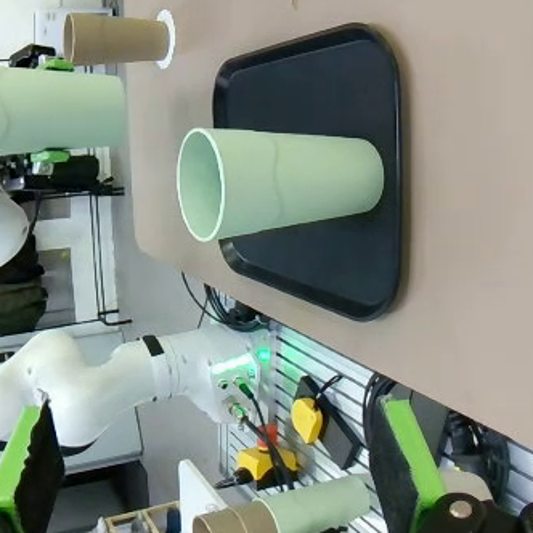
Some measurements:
gripper aperture needed for the green cup seen at (246, 180) (centimeters)?
Answer: 7.1 centimeters
Along its longest axis, how long is the green cup seen at (246, 180) (centimeters)?
Answer: 17.3 centimeters
